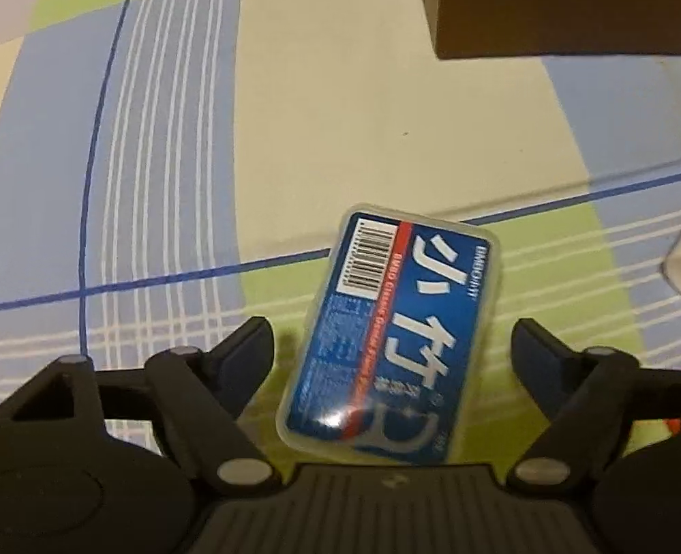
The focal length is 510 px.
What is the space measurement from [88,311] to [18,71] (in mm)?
164

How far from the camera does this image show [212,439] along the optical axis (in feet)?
0.244

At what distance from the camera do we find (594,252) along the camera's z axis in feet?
0.602

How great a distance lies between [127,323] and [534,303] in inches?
6.22

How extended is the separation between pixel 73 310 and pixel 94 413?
13.7cm

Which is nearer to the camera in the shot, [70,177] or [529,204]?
[529,204]

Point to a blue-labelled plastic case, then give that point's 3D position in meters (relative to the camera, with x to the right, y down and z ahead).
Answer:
[389,335], at (0.015, 0.018, 0.153)

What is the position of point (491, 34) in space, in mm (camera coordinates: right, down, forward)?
(66, -106, 199)

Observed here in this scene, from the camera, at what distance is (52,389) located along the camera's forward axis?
0.282ft

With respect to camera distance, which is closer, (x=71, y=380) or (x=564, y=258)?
(x=71, y=380)

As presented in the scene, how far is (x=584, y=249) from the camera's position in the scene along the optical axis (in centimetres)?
18.5

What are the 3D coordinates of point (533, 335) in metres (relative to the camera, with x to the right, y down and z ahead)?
(0.051, 0.017, 0.129)

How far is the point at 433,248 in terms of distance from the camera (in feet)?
0.531

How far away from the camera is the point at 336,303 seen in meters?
0.159

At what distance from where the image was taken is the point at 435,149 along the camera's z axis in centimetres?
20.2

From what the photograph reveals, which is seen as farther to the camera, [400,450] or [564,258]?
[564,258]

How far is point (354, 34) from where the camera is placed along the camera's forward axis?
0.224 metres

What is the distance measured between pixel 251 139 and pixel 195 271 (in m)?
0.062
